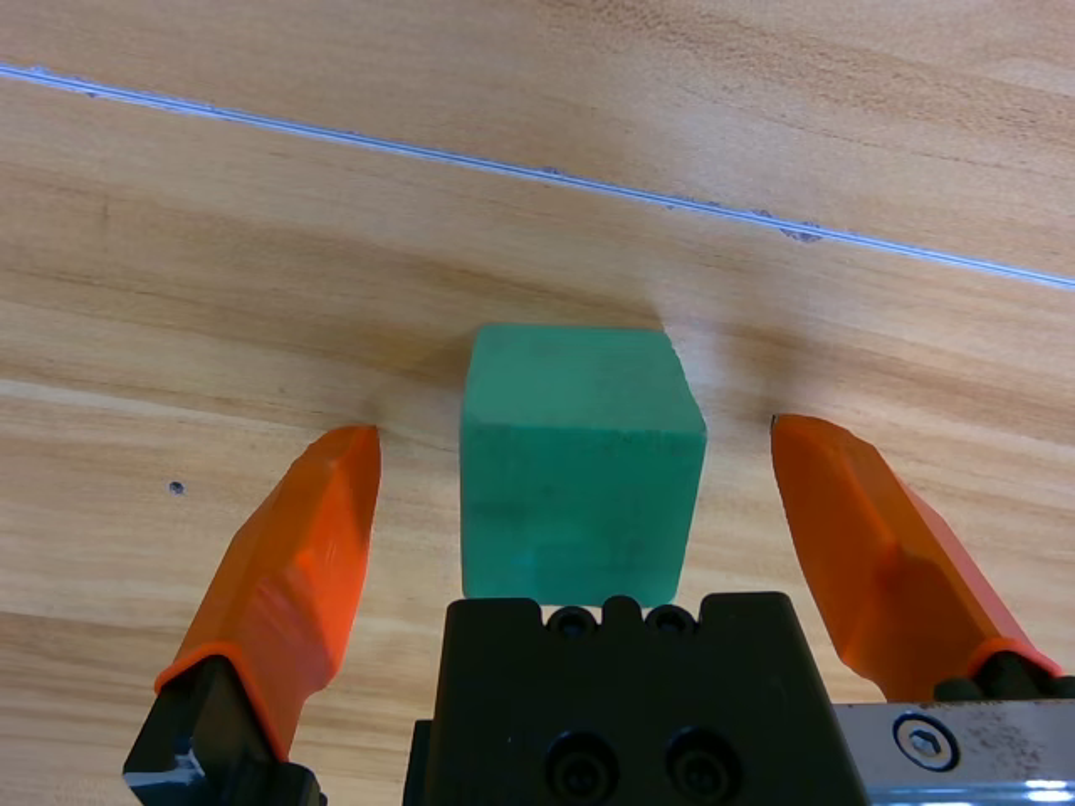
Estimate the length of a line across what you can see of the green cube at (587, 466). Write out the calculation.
Real size ≈ 3.9 cm
Edges: (461, 462), (701, 470)
Apparent size = sqrt((701 - 461)^2 + (470 - 462)^2) = 240 px
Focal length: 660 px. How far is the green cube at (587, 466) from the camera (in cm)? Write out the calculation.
Distance = focal length * real size / apparent size = 660 * 3.9 / 240 = 10.7 cm
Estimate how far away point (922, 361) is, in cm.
14.4
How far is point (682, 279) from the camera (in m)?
0.135
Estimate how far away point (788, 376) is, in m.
0.146
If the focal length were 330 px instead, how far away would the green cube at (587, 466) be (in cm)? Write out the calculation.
Distance = focal length * real size / apparent size = 330 * 3.9 / 240 = 5.4 cm
